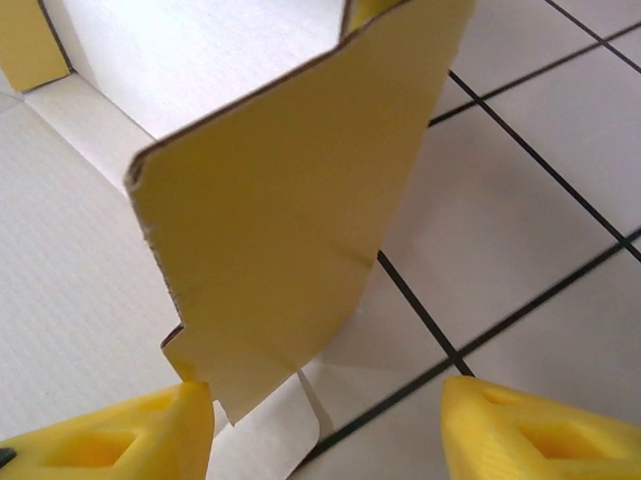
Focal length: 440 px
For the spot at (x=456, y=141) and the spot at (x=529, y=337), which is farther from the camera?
the spot at (x=456, y=141)

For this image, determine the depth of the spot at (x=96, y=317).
0.169 m

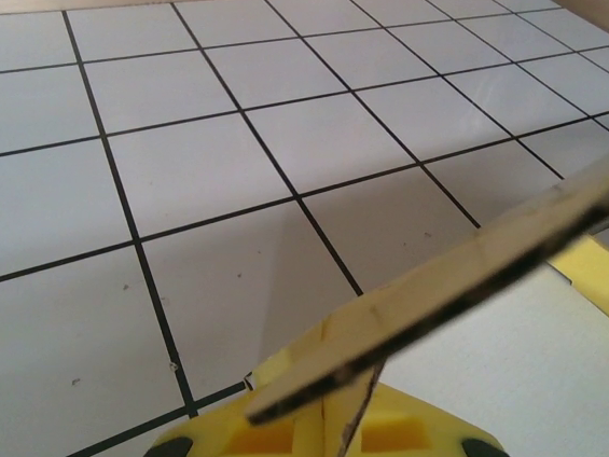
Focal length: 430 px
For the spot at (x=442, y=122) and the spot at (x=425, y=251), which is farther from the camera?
the spot at (x=442, y=122)

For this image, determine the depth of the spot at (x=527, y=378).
0.208 m

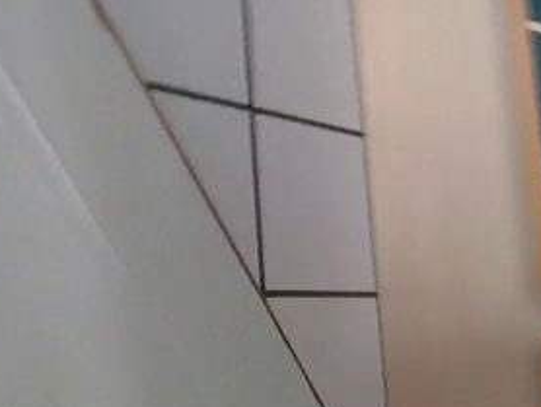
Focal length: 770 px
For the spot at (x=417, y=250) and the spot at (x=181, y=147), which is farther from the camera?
the spot at (x=417, y=250)

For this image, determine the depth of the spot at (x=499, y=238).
0.423 m

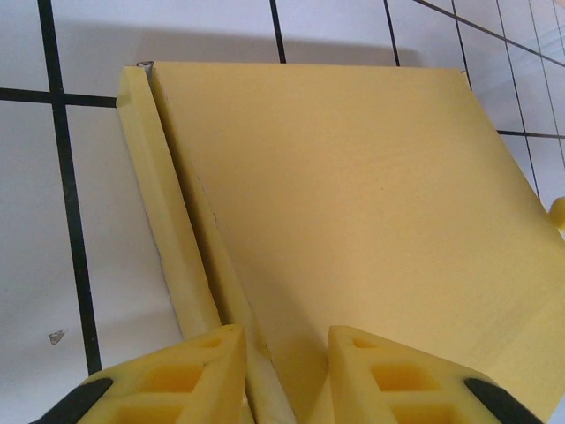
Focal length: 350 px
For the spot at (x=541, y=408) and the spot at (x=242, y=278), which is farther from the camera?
the spot at (x=541, y=408)

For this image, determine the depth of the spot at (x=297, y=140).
0.124 m

